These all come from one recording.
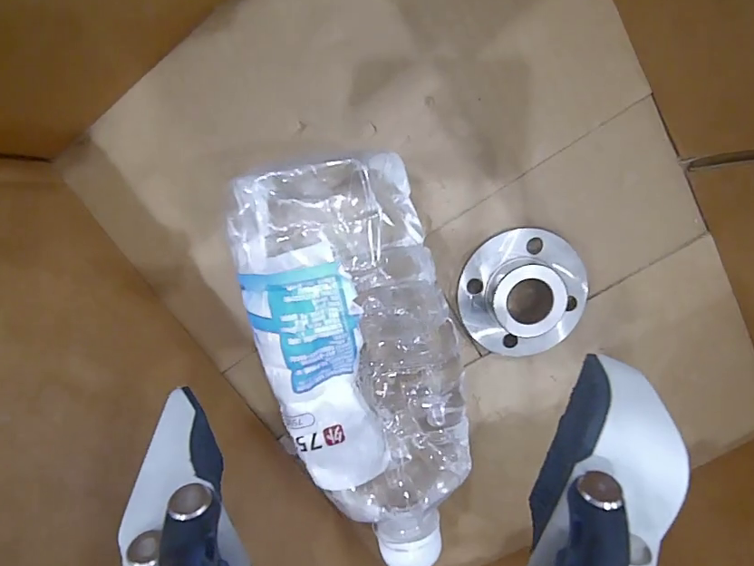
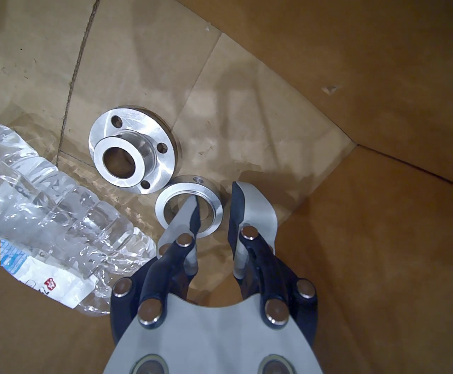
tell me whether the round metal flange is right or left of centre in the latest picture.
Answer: left
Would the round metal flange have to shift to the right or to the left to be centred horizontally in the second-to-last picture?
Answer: left
